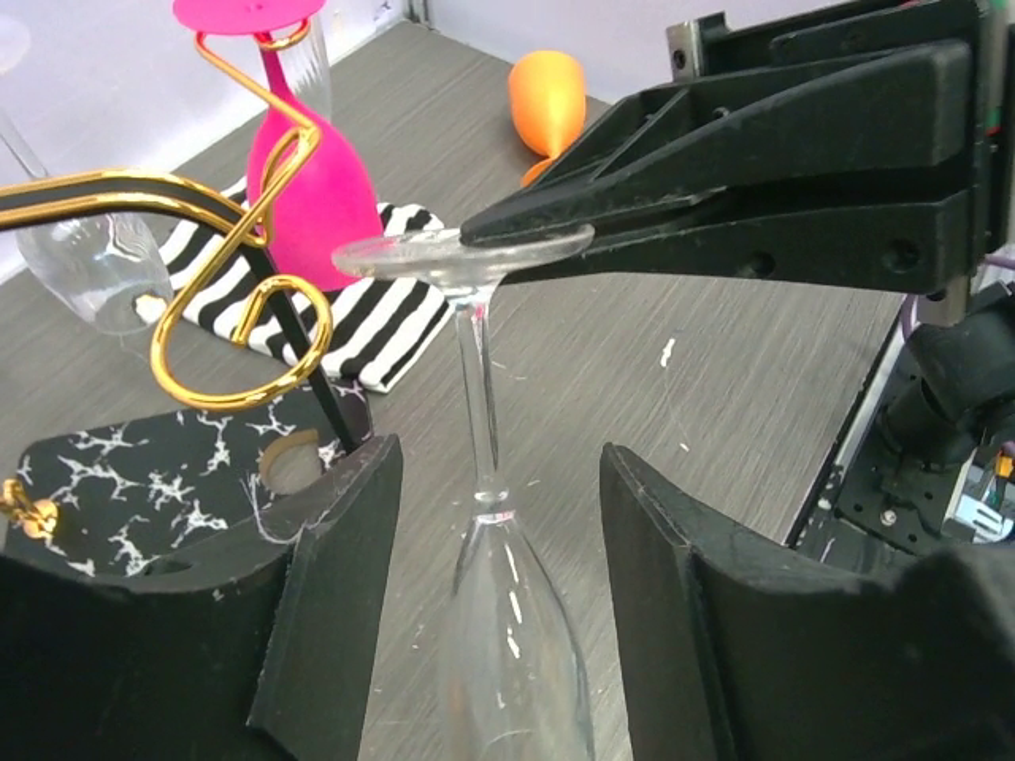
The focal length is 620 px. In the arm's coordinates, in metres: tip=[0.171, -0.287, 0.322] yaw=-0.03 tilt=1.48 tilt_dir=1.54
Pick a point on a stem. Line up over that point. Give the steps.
Stem: pixel (470, 309)
Where the gripper would land: (500, 527)
Offset right in the picture ≈ -0.008 m
Offset up in the picture ≈ 0.042 m
Picture right, in the arm's axes = (cos(yaw), sin(yaw)) = (cos(-0.03), sin(-0.03)) = (1.000, -0.030)
Picture up, in the arm's axes = (-sin(yaw), cos(yaw)) = (0.030, 1.000)
Move = offset right × picture right + offset up × picture up = -0.008 × (1.000, -0.030) + 0.042 × (0.030, 1.000) = (-0.007, 0.042) m
New position = tip + move = (0.171, -0.287) + (-0.007, 0.042) = (0.164, -0.245) m
Length of the move = √((-0.007)² + 0.042²) = 0.043 m
Lined up to begin with (within 0.02 m)? 0.043 ≥ 0.02, so no
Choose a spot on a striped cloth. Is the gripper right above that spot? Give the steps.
Striped cloth: pixel (389, 321)
Where the gripper would land: (500, 527)
Offset right in the picture ≈ -0.102 m
Offset up in the picture ≈ 0.281 m
Picture right, in the arm's axes = (cos(yaw), sin(yaw)) = (cos(-0.03), sin(-0.03)) = (1.000, -0.030)
Picture up, in the arm's axes = (-sin(yaw), cos(yaw)) = (0.030, 1.000)
Move = offset right × picture right + offset up × picture up = -0.102 × (1.000, -0.030) + 0.281 × (0.030, 1.000) = (-0.094, 0.284) m
New position = tip + move = (0.171, -0.287) + (-0.094, 0.284) = (0.077, -0.003) m
Length of the move = √((-0.094)² + 0.284²) = 0.299 m
Lined up (within 0.02 m)? 0.299 ≥ 0.02, so no
